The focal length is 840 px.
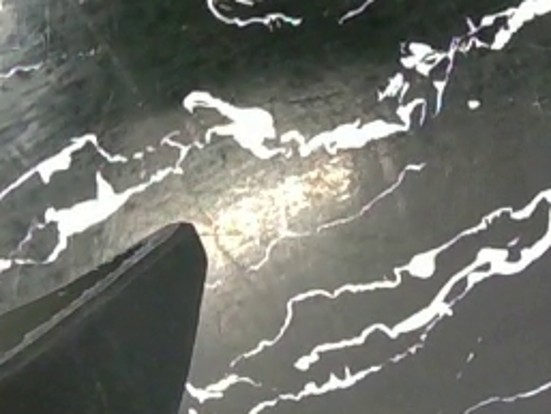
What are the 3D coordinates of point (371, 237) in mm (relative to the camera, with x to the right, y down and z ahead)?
(24, 7, 205)

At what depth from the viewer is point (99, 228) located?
19.5 cm

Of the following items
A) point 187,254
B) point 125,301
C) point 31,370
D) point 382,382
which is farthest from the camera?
point 382,382

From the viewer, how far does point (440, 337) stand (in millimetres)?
220

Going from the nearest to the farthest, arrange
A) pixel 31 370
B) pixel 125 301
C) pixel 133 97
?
pixel 31 370 < pixel 125 301 < pixel 133 97

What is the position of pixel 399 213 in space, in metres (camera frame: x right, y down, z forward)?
(0.030, 0.002, 0.203)

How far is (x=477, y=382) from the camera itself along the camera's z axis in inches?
9.00

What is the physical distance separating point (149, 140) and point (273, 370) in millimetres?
68

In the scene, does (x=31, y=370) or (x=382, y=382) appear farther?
(x=382, y=382)

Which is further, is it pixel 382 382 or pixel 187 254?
pixel 382 382

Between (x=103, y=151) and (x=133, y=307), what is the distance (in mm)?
71

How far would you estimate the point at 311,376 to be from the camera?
22.0cm

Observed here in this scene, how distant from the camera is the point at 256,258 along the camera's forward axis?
20.3 centimetres

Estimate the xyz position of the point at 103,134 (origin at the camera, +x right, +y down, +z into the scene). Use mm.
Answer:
(-35, -16, 186)

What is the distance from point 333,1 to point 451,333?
0.094m

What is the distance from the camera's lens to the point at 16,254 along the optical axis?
195mm

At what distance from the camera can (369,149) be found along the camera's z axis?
0.195m

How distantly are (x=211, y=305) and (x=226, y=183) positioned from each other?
0.032 meters

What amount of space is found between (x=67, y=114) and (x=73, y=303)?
7.8 centimetres

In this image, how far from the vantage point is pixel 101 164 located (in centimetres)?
18.9

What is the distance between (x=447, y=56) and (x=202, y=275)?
7.6 cm

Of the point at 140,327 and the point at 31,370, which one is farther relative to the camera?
the point at 140,327

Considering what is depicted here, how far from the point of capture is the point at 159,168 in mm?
191
